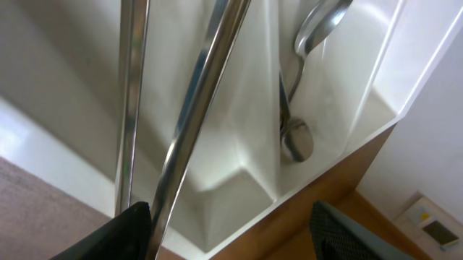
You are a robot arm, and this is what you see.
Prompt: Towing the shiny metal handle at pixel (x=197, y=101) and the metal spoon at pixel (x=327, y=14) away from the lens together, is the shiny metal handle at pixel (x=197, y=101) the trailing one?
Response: Yes

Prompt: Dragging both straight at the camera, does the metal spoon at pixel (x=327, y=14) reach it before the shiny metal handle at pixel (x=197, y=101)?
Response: No

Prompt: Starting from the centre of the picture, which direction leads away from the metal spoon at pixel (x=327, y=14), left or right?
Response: Left

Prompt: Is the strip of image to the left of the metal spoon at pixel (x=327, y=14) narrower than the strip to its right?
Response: No

